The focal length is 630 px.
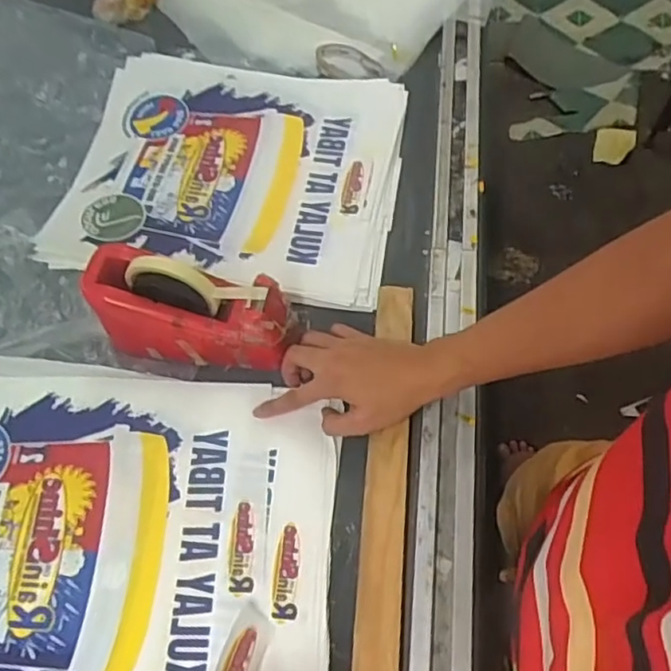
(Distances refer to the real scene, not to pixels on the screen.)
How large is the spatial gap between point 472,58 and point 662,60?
1.307 meters

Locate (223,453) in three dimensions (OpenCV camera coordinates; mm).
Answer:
(-110, 116, 618)

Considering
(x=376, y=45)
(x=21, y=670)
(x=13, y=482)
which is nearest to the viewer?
(x=21, y=670)

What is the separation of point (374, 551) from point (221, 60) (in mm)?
735

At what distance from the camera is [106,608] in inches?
21.99

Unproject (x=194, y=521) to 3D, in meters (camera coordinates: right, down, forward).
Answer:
(-0.132, 0.173, 0.587)

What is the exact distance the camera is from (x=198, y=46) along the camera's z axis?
964 millimetres

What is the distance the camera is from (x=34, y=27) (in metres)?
0.954

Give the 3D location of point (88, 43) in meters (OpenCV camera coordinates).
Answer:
(-0.372, -0.441, 0.950)

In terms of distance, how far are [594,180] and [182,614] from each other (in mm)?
1618

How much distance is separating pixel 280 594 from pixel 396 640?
0.107 m

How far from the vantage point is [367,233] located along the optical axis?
2.396 ft

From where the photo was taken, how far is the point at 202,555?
57.4cm

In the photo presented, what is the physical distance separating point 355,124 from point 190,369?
1.254 ft

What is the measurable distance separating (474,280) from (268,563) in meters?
0.356

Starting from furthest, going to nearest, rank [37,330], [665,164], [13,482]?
[665,164], [37,330], [13,482]

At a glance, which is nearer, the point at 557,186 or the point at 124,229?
the point at 124,229

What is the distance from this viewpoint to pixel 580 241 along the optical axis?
5.487 feet

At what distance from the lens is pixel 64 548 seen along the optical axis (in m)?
0.582

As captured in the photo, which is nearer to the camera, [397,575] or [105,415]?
[397,575]

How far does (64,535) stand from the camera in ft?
1.927

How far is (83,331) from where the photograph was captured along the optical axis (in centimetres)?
69.6

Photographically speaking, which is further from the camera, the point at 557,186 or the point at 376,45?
the point at 557,186
